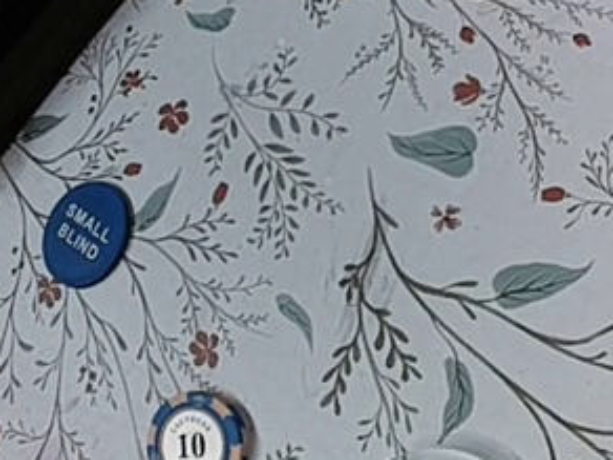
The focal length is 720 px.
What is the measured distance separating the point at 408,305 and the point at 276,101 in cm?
10.3

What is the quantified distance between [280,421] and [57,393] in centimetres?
10.6

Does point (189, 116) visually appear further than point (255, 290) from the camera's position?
Yes

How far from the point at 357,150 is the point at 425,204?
3.5 cm

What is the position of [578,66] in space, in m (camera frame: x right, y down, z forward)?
(0.098, -0.058, 0.240)

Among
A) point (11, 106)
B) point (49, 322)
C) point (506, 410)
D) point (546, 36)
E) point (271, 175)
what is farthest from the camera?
point (11, 106)

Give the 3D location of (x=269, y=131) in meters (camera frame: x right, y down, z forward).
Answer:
(-0.015, -0.039, 0.285)

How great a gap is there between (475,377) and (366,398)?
0.123ft

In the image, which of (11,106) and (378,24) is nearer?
(378,24)

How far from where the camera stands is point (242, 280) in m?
0.270

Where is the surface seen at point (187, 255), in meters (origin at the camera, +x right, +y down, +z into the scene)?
(-0.047, 0.010, 0.284)

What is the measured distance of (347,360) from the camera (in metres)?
0.244

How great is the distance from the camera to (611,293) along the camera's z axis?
0.702 ft

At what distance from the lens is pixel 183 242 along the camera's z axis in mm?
286

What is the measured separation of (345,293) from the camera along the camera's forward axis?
0.827ft

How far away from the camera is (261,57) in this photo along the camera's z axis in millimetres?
299

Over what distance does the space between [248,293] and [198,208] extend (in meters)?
0.044

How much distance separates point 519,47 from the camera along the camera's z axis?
0.826ft

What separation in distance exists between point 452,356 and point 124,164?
0.167 meters

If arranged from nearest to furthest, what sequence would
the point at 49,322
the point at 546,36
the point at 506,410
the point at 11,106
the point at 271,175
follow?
the point at 506,410 < the point at 546,36 < the point at 271,175 < the point at 49,322 < the point at 11,106

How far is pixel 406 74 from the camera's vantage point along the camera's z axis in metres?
0.268

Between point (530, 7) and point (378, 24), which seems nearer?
point (530, 7)

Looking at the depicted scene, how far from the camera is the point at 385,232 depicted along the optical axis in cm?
25.2
